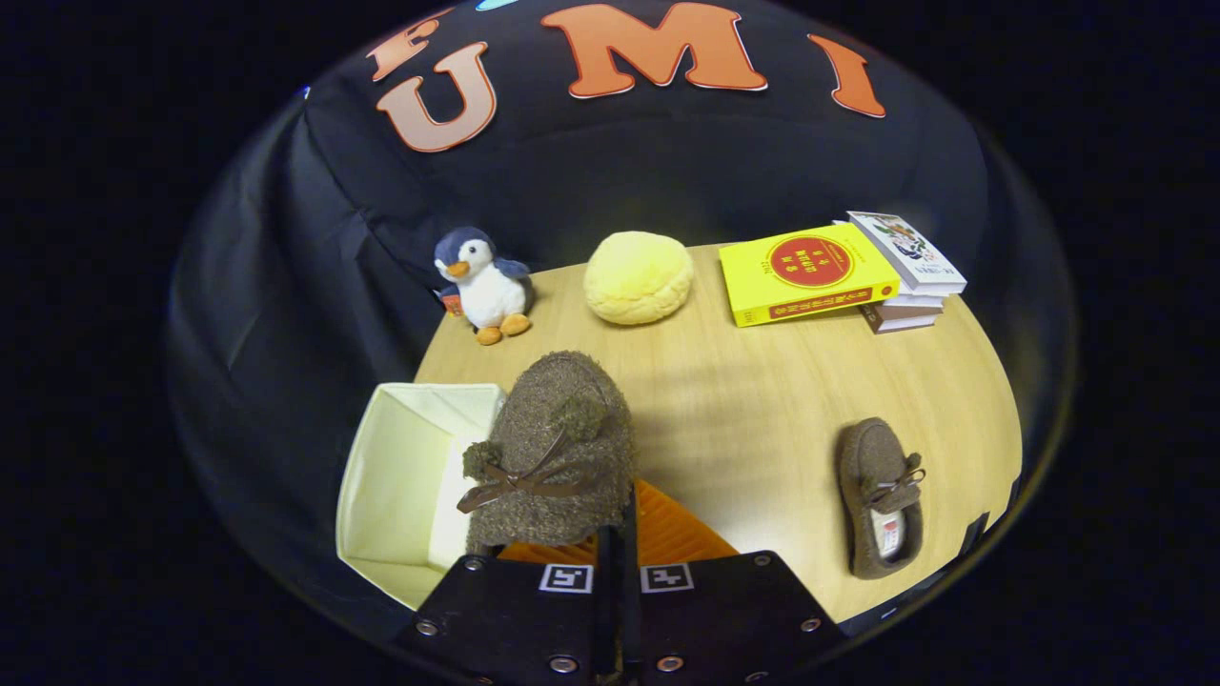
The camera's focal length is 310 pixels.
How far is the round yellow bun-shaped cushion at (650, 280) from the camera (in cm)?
45.1
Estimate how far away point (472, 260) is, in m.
0.44
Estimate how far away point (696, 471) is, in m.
0.33
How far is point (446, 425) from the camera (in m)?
0.36
